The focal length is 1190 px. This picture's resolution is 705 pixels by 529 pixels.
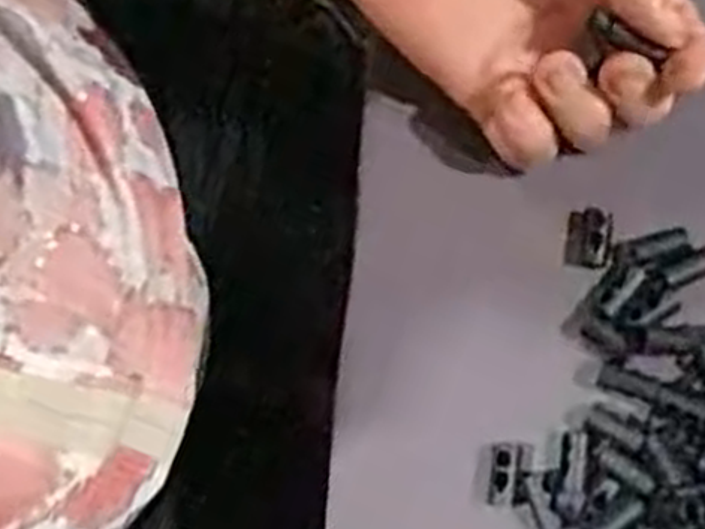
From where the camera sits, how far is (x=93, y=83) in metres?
0.40

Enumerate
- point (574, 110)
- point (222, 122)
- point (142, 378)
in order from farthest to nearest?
point (222, 122) > point (142, 378) > point (574, 110)

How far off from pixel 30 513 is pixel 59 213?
0.09m

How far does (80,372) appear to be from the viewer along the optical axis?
1.271 feet

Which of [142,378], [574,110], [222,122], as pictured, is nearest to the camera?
[574,110]

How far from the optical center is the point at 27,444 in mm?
382

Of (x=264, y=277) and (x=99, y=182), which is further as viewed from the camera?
(x=264, y=277)

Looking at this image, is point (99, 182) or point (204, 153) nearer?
point (99, 182)

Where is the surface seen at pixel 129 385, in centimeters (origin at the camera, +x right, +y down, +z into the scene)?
(-7.0, 3.8, 39.2)

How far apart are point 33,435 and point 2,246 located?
0.06m

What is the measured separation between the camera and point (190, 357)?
449mm

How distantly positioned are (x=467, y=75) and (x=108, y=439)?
6.30 inches

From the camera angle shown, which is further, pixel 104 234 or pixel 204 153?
pixel 204 153

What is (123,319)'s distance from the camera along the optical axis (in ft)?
1.29

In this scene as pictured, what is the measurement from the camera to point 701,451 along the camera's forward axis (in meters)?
0.35

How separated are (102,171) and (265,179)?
0.362 ft

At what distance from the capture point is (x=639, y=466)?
1.153ft

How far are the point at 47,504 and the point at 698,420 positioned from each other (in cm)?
19.8

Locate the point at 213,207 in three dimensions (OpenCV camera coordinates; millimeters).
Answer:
(-57, -24, 501)

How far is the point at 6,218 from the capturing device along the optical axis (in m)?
0.37

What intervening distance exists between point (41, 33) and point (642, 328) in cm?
21.4

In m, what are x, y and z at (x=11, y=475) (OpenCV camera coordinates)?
(-0.103, 0.064, 0.380)

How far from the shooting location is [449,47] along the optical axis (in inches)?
13.93
